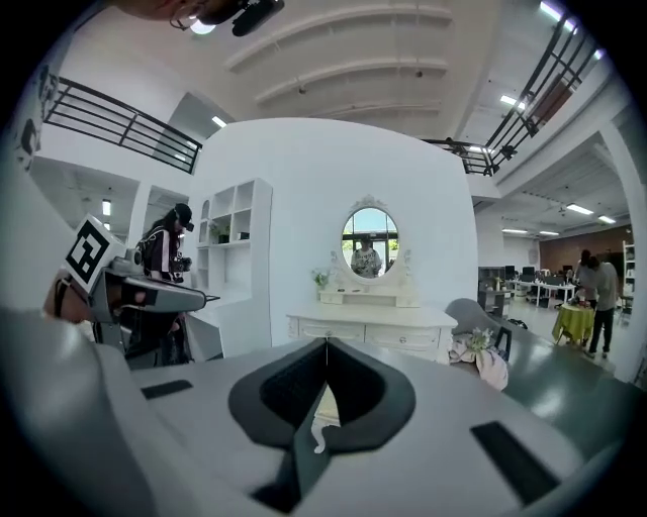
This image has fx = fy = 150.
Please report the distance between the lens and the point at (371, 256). ~119 cm
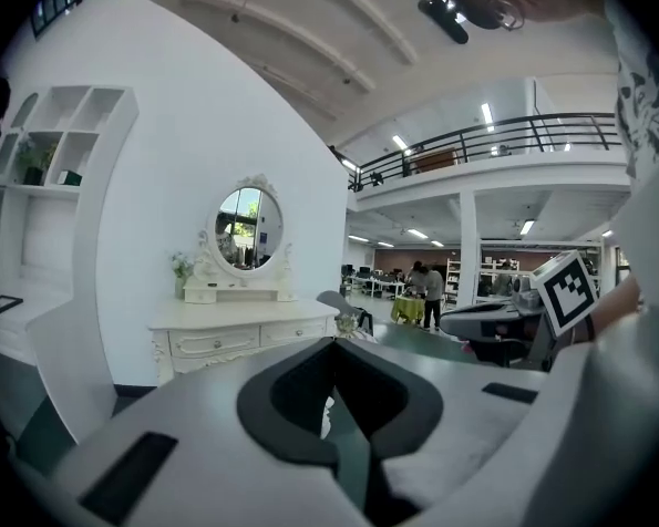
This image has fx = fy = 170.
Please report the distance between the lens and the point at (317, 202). ~143 cm
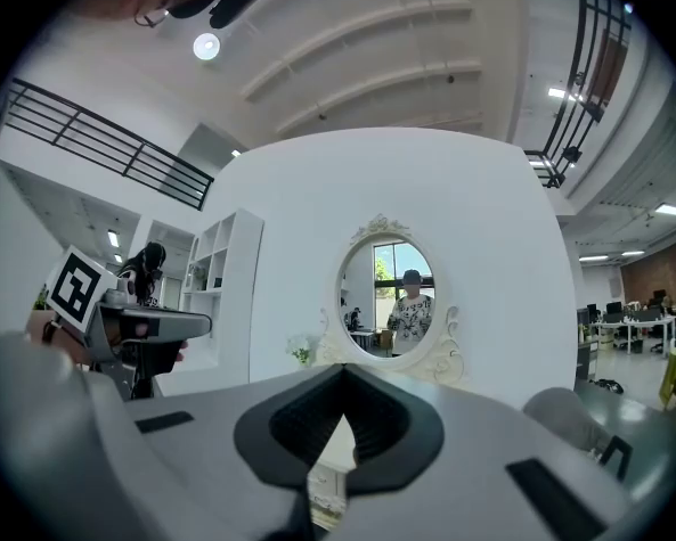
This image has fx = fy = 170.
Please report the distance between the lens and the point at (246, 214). ~128 cm
